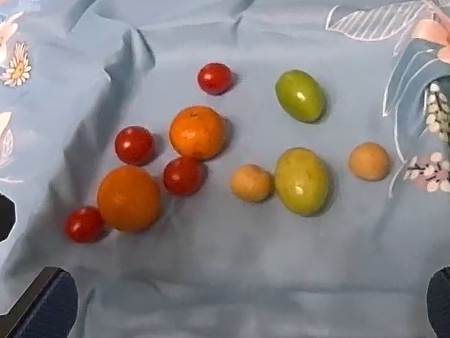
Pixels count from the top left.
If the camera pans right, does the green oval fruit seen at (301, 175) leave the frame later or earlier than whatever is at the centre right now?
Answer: later
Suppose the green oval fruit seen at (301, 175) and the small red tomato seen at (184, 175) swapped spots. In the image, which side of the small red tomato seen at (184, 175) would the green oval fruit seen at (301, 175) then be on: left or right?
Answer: left
